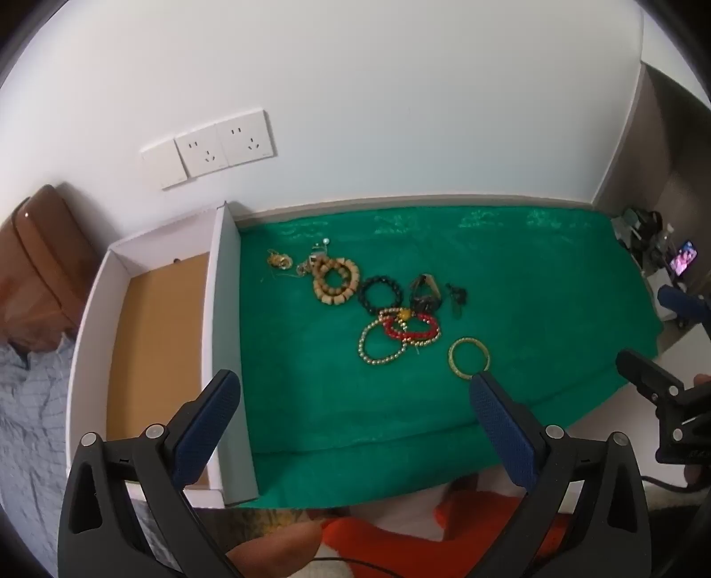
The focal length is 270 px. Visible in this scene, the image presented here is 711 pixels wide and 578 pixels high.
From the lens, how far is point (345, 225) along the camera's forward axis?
20.73 inches

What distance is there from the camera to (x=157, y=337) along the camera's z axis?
0.404 metres

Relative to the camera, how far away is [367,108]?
382 millimetres

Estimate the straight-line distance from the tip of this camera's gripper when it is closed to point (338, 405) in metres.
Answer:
0.244

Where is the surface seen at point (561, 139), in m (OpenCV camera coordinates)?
(0.489, -0.364, 0.426)

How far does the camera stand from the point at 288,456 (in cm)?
30.4

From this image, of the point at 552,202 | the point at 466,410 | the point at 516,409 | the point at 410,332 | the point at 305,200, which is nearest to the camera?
the point at 516,409

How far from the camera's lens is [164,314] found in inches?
17.02

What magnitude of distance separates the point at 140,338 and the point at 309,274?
0.355m

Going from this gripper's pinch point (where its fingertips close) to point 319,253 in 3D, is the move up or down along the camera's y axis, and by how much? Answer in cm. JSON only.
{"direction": "up", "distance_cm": 11.0}

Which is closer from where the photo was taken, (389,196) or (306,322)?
(306,322)

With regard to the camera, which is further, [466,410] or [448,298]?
[448,298]

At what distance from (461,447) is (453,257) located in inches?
13.17

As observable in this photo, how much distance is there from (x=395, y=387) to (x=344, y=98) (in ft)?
1.473

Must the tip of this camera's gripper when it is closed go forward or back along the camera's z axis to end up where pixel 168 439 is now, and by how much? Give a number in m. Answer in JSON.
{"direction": "back", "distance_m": 0.072}

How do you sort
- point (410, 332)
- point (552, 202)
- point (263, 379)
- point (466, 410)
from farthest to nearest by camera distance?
point (552, 202) > point (410, 332) > point (263, 379) > point (466, 410)

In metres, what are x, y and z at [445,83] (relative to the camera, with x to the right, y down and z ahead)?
(0.157, -0.360, 0.348)

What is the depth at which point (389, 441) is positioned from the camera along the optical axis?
0.315 m

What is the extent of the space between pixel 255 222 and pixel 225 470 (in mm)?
451

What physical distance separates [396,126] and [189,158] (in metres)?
0.371

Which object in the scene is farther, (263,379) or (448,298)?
(448,298)

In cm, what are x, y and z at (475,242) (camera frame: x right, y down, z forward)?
(24.9, -10.7, 51.5)

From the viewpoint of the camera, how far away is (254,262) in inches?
19.54

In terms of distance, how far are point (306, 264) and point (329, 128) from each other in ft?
0.796

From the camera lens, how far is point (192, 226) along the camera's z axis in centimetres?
46.1

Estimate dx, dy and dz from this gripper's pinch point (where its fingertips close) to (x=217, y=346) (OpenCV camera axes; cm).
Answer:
(-16.8, 3.0, 17.5)

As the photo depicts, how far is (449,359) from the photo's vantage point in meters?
0.377
